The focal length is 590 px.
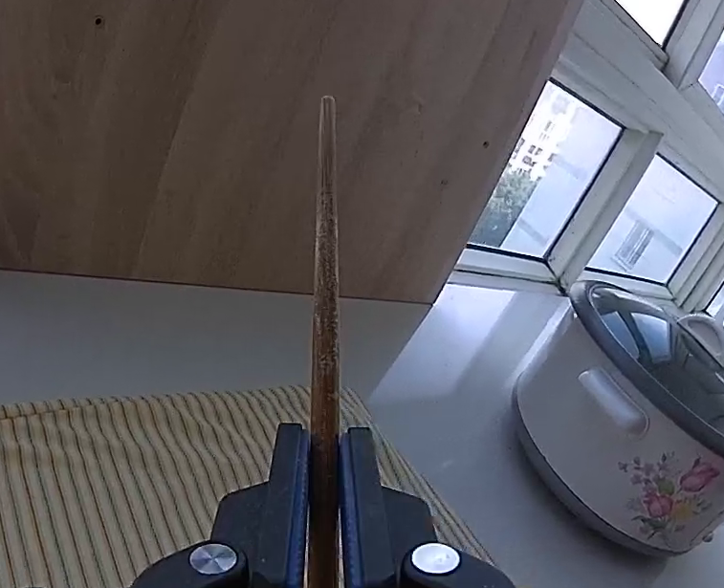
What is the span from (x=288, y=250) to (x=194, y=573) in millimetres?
491

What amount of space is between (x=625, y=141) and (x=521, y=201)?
0.759ft

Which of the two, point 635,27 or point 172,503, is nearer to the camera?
point 172,503

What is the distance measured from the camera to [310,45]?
443mm

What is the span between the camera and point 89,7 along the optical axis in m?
0.334

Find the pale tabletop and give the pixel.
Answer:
(462,380)

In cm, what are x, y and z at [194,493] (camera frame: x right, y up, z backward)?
(-9.7, -11.8, -32.3)

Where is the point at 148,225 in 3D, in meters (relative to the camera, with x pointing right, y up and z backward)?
(-0.173, 0.057, -0.457)

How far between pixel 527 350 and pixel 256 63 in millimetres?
502

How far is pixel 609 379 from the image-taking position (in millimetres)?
428

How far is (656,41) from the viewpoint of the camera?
33.42 inches

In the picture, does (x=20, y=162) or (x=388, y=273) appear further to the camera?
(x=388, y=273)

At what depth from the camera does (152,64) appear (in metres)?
0.383

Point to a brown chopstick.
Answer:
(323,303)

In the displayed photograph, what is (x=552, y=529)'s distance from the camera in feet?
1.499

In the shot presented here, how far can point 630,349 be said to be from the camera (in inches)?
18.51

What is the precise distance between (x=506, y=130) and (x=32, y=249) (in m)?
0.488

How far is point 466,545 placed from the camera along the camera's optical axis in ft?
1.290

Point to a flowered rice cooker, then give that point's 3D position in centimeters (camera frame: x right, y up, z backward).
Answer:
(644, 427), at (21.8, -10.2, -40.8)

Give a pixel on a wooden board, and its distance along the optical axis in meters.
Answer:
[242, 54], 0.417 meters

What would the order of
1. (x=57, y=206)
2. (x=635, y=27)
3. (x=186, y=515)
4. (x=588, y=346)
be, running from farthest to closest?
(x=635, y=27)
(x=588, y=346)
(x=57, y=206)
(x=186, y=515)
